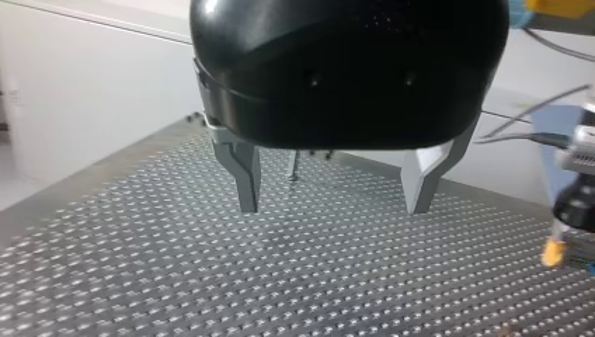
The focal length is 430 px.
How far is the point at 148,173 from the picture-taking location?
594 mm

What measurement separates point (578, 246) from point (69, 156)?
1.629 m

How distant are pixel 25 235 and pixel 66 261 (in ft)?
0.212

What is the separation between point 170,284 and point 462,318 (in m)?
0.295

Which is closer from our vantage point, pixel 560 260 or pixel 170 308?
pixel 170 308

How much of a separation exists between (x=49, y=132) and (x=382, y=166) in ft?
4.396

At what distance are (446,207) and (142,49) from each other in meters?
1.056

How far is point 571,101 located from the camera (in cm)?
113.0

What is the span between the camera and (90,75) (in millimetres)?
1400

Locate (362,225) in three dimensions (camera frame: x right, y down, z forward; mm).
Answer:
(81, 58, 570)

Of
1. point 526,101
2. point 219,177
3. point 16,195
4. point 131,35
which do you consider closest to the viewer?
point 219,177

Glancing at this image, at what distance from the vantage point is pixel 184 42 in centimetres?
125.7

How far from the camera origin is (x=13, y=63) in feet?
4.831

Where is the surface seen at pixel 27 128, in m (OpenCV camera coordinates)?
(-1.019, -0.198, 1.585)

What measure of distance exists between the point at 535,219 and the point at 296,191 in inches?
14.91

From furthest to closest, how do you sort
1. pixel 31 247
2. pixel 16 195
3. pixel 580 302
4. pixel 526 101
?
pixel 16 195 → pixel 526 101 → pixel 580 302 → pixel 31 247

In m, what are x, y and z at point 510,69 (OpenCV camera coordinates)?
(0.554, -0.300, 1.143)

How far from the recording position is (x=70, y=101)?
1472mm

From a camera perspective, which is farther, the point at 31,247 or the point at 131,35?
the point at 131,35

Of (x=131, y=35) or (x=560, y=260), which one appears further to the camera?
(x=131, y=35)

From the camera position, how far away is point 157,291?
0.403 metres

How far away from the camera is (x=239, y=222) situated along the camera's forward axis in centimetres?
52.7

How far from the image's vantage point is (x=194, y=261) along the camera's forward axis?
17.64 inches
